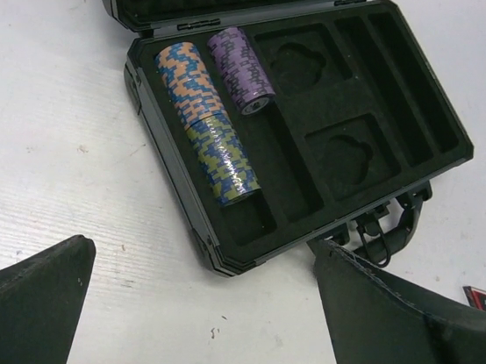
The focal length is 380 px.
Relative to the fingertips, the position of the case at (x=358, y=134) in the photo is higher.
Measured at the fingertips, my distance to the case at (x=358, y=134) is 0.287 meters.
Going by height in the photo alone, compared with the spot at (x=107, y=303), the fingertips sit higher.
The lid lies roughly 0.255 meters from the fingertips.
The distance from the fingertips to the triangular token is 0.418 meters.
